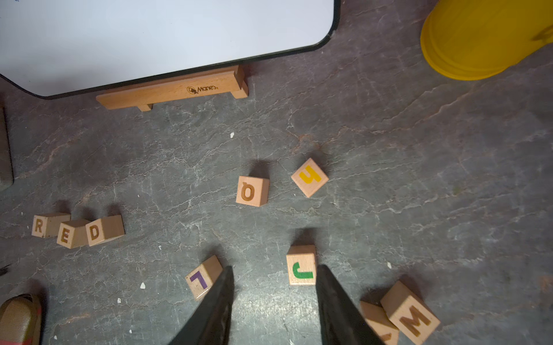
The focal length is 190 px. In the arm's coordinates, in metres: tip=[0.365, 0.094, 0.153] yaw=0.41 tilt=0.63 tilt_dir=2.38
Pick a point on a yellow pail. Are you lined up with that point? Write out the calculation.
Yellow pail: pixel (479, 36)
Going straight down, the gripper lands at: (306, 228)
Error right in the image ≈ 0.146 m
Error up in the image ≈ 0.159 m
Image right, in the arm's axes = (cos(yaw), sin(yaw)) = (cos(0.41), sin(0.41)) = (0.917, 0.399)
Image up, in the arm's axes = (-sin(yaw), cos(yaw)) = (-0.399, 0.917)
Move = error right × image right + error up × image up = 0.146 × (0.917, 0.399) + 0.159 × (-0.399, 0.917) = (0.070, 0.204) m
Target = tip + move = (0.365, 0.094) + (0.070, 0.204) = (0.435, 0.298) m
Distance to move = √(0.070² + 0.204²) = 0.216 m
Lined up (within 0.02 m)? 0.216 ≥ 0.02, so no
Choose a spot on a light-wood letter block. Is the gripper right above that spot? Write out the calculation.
Light-wood letter block: pixel (412, 316)
Going straight down, the gripper lands at: (306, 228)
Error right in the image ≈ 0.097 m
Error up in the image ≈ -0.064 m
Image right, in the arm's axes = (cos(yaw), sin(yaw)) = (cos(0.41), sin(0.41)) = (0.917, 0.399)
Image up, in the arm's axes = (-sin(yaw), cos(yaw)) = (-0.399, 0.917)
Move = error right × image right + error up × image up = 0.097 × (0.917, 0.399) + (-0.064) × (-0.399, 0.917) = (0.114, -0.020) m
Target = tip + move = (0.365, 0.094) + (0.114, -0.020) = (0.479, 0.074) m
Distance to move = √(0.114² + (-0.020)²) = 0.116 m
Lined up (within 0.02 m)? 0.116 ≥ 0.02, so no
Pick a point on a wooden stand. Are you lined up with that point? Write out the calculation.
Wooden stand: pixel (214, 82)
Going straight down, the gripper lands at: (306, 228)
Error right in the image ≈ -0.091 m
Error up in the image ≈ 0.149 m
Image right, in the arm's axes = (cos(yaw), sin(yaw)) = (cos(0.41), sin(0.41)) = (0.917, 0.399)
Image up, in the arm's axes = (-sin(yaw), cos(yaw)) = (-0.399, 0.917)
Move = error right × image right + error up × image up = -0.091 × (0.917, 0.399) + 0.149 × (-0.399, 0.917) = (-0.143, 0.100) m
Target = tip + move = (0.365, 0.094) + (-0.143, 0.100) = (0.222, 0.194) m
Distance to move = √((-0.143)² + 0.100²) = 0.174 m
Lined up (within 0.02 m)? 0.174 ≥ 0.02, so no
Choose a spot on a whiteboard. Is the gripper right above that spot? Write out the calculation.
Whiteboard: pixel (73, 46)
Going straight down, the gripper lands at: (306, 228)
Error right in the image ≈ -0.236 m
Error up in the image ≈ 0.183 m
Image right, in the arm's axes = (cos(yaw), sin(yaw)) = (cos(0.41), sin(0.41)) = (0.917, 0.399)
Image up, in the arm's axes = (-sin(yaw), cos(yaw)) = (-0.399, 0.917)
Move = error right × image right + error up × image up = -0.236 × (0.917, 0.399) + 0.183 × (-0.399, 0.917) = (-0.289, 0.074) m
Target = tip + move = (0.365, 0.094) + (-0.289, 0.074) = (0.076, 0.168) m
Distance to move = √((-0.289)² + 0.074²) = 0.298 m
Lined up (within 0.02 m)? 0.298 ≥ 0.02, so no
